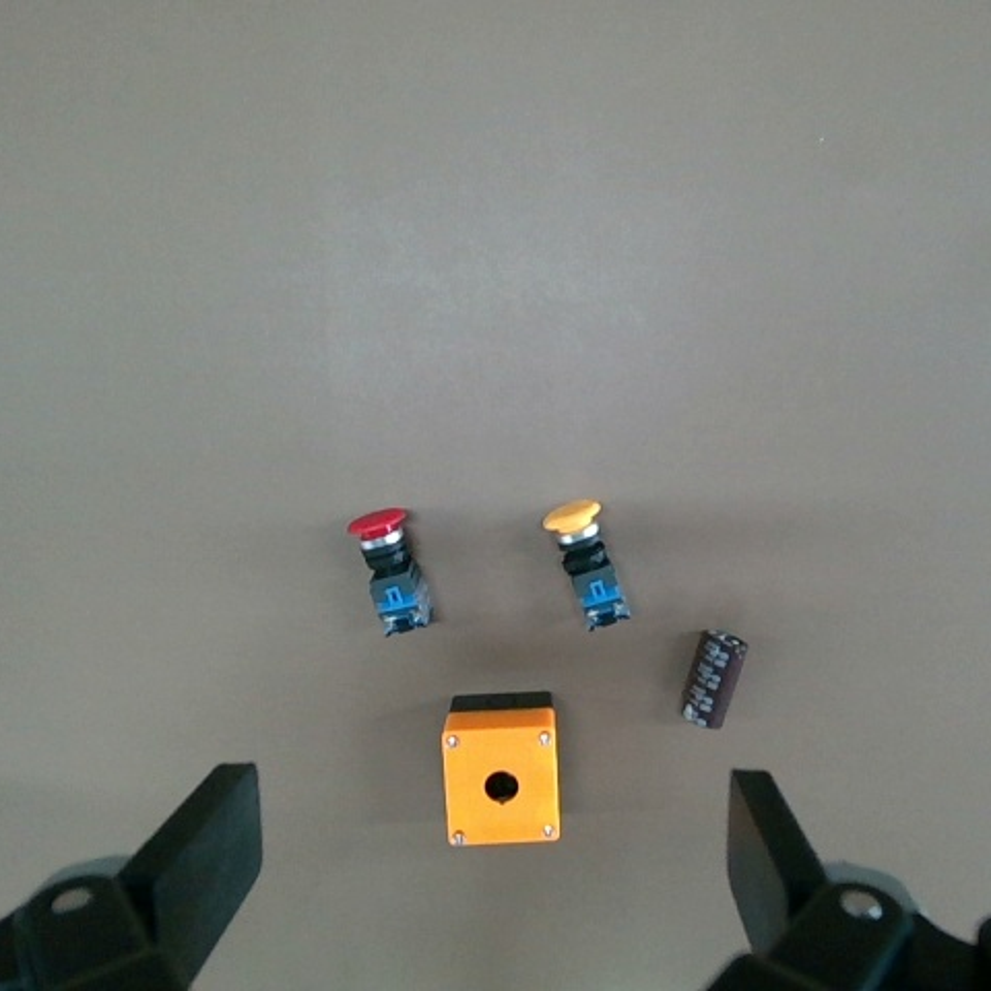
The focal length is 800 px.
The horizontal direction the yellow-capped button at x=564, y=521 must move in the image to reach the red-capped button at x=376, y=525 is left.
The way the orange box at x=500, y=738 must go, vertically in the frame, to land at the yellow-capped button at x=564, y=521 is up.
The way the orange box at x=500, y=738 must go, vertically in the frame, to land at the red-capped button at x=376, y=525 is up.
